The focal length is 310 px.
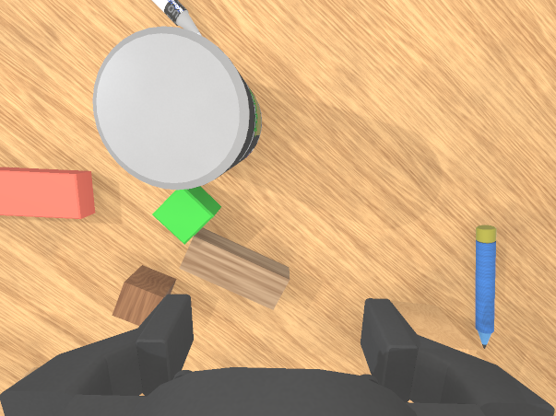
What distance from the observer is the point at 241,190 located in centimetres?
26.3

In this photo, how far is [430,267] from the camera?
10.92 inches

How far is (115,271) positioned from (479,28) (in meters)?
0.358

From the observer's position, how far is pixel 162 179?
0.492ft

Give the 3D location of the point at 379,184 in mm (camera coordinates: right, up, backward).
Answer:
(85, 20, -260)

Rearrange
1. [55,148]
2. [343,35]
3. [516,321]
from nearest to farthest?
[343,35]
[55,148]
[516,321]

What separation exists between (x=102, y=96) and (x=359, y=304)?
0.255 metres

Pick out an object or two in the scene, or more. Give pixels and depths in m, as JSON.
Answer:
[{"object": "marker", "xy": [485, 282], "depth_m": 0.266}, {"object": "cube", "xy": [186, 212], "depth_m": 0.233}, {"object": "block", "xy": [236, 268], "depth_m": 0.253}, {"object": "can", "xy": [174, 109], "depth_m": 0.143}]

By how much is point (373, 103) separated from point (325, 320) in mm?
197

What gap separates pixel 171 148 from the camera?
147 mm

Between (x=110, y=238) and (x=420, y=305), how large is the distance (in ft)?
0.940

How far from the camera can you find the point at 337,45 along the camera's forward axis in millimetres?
236

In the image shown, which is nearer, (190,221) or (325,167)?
(190,221)

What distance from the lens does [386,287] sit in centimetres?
28.2

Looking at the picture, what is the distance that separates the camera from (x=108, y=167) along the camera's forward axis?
0.851 ft

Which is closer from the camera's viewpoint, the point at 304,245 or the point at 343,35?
the point at 343,35

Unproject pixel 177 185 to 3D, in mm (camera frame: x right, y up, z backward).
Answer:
(-49, 11, -152)

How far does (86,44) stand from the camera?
23.8 cm
